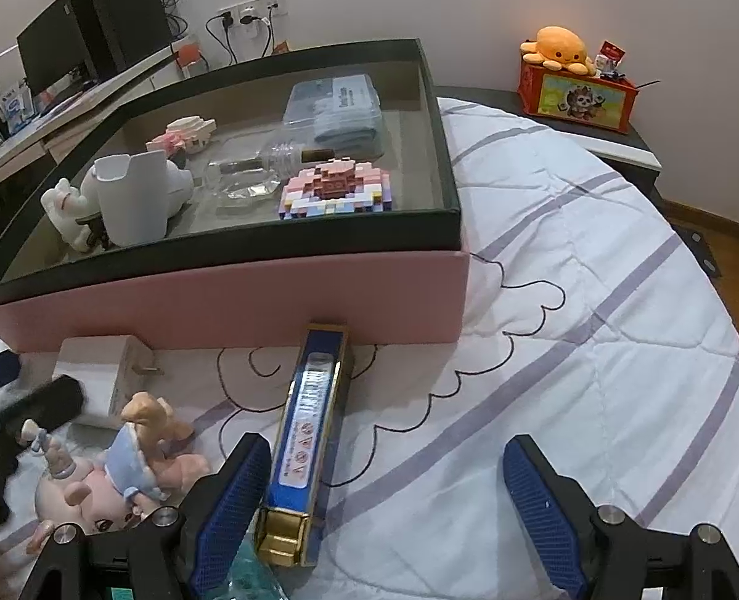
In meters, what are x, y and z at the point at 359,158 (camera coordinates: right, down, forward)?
(-0.007, -0.085, 0.217)

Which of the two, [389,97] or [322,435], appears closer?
[322,435]

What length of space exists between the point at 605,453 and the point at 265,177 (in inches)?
8.15

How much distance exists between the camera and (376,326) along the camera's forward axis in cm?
13.4

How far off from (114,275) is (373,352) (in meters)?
0.103

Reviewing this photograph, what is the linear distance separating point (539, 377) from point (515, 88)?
1.242m

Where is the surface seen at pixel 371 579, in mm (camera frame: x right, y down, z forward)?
(0, 81, 89)

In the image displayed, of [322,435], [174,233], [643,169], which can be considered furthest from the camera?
[643,169]

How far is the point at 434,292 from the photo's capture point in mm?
119

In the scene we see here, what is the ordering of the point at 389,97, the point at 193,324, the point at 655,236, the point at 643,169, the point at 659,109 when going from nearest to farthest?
the point at 193,324, the point at 655,236, the point at 389,97, the point at 643,169, the point at 659,109

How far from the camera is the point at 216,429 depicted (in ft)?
0.420

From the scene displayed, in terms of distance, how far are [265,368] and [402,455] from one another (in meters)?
0.063

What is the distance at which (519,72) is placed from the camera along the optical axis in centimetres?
99.5

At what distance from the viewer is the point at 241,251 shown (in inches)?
4.35

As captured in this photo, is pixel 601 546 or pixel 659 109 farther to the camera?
pixel 659 109

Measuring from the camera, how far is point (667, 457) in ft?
0.313

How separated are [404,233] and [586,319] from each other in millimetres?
88

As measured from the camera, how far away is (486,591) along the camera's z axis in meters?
0.082

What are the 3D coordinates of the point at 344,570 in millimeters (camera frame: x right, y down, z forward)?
(-8, 80, 92)

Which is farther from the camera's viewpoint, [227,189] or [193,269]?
[227,189]

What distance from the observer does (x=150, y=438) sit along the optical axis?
112mm

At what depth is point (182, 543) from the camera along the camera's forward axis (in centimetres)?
5.8

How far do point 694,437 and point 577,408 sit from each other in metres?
0.054
